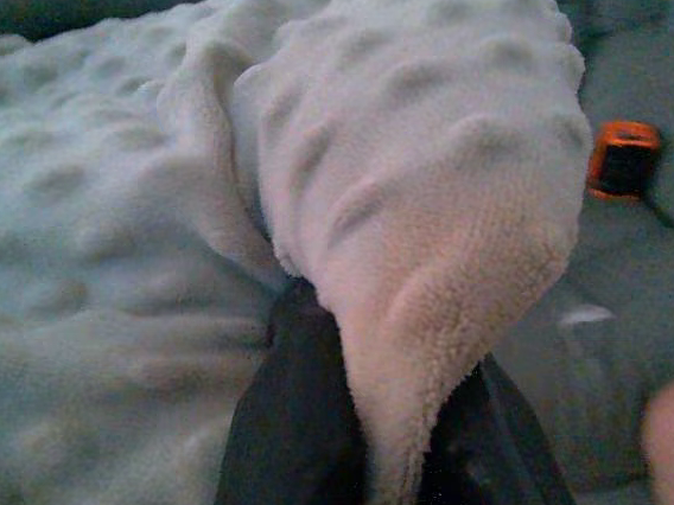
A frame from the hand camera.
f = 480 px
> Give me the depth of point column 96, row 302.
9 cm
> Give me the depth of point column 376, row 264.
6 cm
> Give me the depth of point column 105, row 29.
16 cm
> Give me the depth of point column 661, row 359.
50 cm
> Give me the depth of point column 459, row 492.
5 cm
